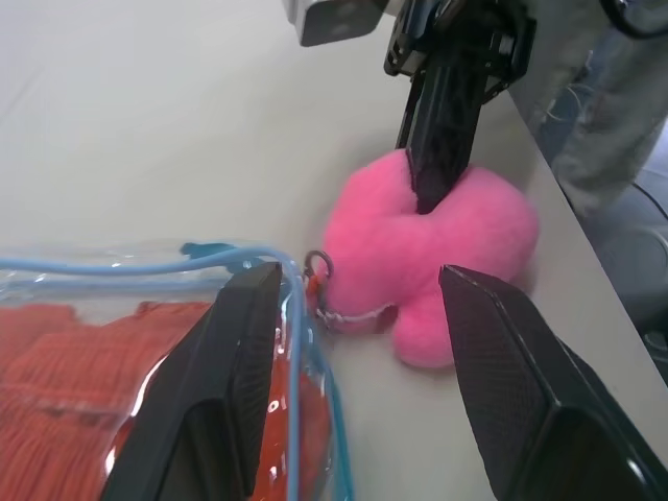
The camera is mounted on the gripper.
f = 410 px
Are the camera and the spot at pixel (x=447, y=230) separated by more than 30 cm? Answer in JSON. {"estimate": false}
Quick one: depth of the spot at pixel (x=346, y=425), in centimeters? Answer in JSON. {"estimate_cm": 18.0}
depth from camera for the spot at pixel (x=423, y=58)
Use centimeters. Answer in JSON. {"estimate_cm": 19.3}
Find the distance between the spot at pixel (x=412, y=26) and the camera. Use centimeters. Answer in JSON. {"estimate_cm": 17.6}
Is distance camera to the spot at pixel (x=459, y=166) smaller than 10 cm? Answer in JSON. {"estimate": false}
